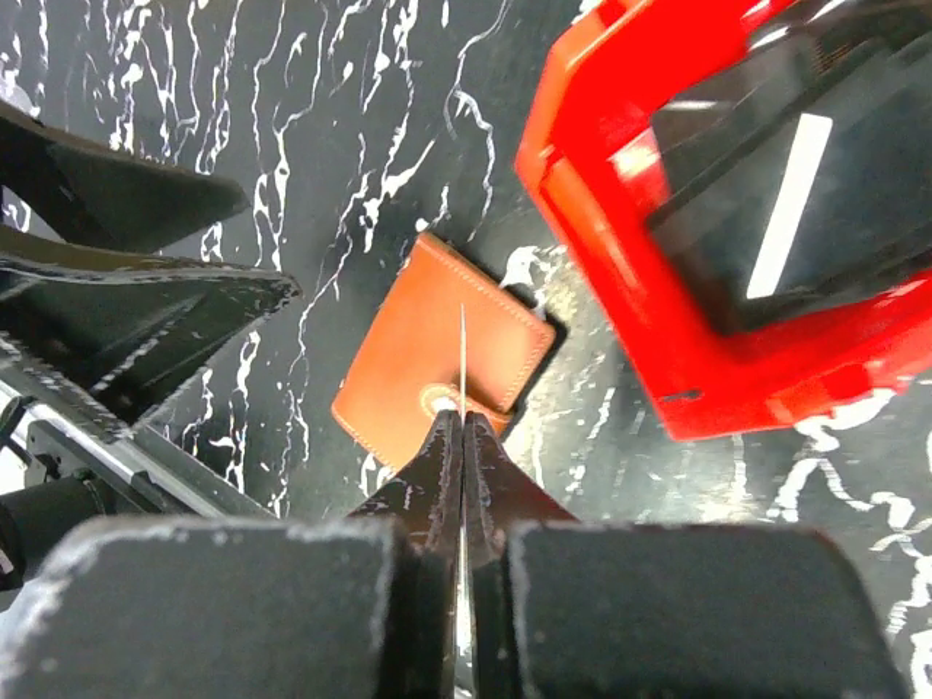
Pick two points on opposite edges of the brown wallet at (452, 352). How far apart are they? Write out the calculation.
True size ≈ 10.5 cm
Edge pixels: (385, 465), (496, 280)
Apparent size = √((496 − 385)² + (465 − 280)²) = 216 px
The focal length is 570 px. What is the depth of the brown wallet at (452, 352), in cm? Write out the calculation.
Distance = focal length × true size / apparent size = 570 × 10.5 / 216 = 27.7 cm
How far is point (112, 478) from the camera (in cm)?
42.4
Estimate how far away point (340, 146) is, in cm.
29.5
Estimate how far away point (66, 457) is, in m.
0.445
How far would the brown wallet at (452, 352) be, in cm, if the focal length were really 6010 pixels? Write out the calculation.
Distance = focal length × true size / apparent size = 6010 × 10.5 / 216 = 292.2 cm
